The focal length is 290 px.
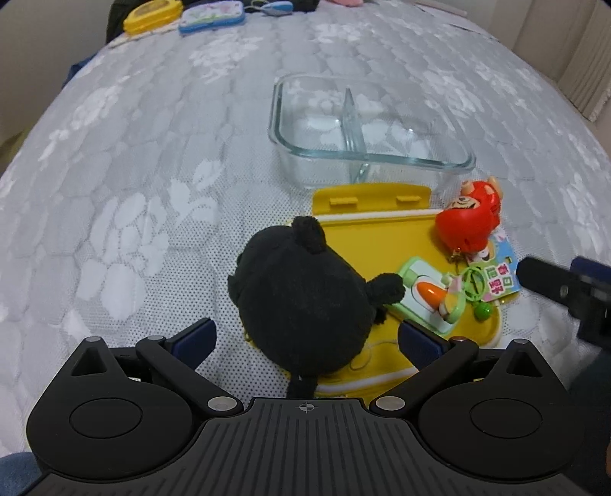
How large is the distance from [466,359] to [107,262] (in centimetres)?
26.1

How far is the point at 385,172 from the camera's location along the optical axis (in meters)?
0.232

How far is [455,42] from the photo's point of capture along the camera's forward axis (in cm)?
55.3

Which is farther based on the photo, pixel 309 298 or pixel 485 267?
pixel 485 267

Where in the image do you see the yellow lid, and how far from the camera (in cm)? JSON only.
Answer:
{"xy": [374, 236], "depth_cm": 23.5}

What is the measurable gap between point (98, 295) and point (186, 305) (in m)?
0.087

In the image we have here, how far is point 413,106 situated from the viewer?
342 mm

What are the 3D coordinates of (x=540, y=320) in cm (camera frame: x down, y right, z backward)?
(6.7, 23.0, -20.4)

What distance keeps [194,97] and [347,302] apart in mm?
343

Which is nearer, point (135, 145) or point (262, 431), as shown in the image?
point (262, 431)

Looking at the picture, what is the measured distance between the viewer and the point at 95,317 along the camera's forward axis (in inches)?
7.26

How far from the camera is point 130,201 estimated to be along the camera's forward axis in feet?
0.782

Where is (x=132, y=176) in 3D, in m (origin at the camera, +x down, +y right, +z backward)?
(-0.080, -0.181, -0.254)

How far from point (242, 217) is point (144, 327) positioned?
121mm

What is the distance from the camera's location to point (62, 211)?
0.229 meters

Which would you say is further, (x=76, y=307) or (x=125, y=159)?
(x=125, y=159)

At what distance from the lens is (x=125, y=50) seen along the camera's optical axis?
17.17 inches

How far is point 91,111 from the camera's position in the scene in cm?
31.5
